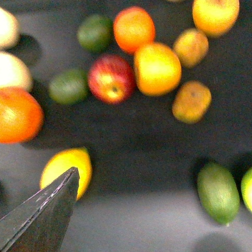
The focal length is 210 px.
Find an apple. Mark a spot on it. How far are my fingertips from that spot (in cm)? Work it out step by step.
Where the fingertips would meet: at (166, 175), depth: about 10.0 cm
Apple: at (112, 78), depth: about 30.7 cm
Ahead = object depth - fingertip depth = 30.7 - 10.0 = 20.7 cm
Right of the fingertips: about -6.4 cm
Down from the fingertips: about -9.5 cm
Total distance = sqrt(ahead^2 + right^2 + down^2) = sqrt(20.7^2 + (-6.4)^2 + (-9.5)^2) = 23.7 cm
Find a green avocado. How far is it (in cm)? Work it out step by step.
Position in the image: (218, 193)
Edges: (208, 163), (228, 224)
Size in pixels = sqrt((228 - 208)^2 + (224 - 163)^2) = 64 px
Physical size: about 7.8 cm
Distance = focal length * physical size / size in pixels = 210 * 7.8 / 64 = 25.6 cm
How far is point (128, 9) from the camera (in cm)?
41.8
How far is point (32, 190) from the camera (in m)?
0.327
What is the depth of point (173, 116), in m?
0.347
